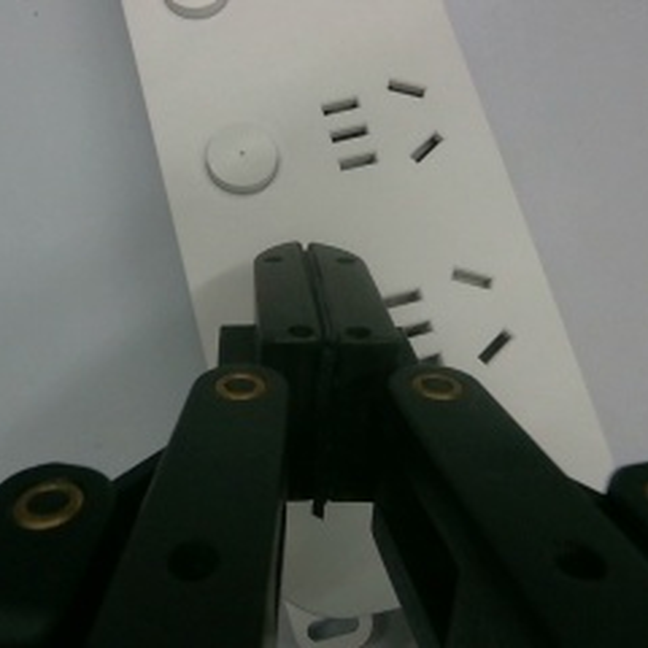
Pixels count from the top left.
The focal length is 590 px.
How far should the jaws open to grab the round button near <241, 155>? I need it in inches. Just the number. 0.6
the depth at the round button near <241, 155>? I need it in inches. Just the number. 4.8
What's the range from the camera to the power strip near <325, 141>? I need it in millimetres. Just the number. 123
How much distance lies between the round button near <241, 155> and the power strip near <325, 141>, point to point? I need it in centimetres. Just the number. 1.8
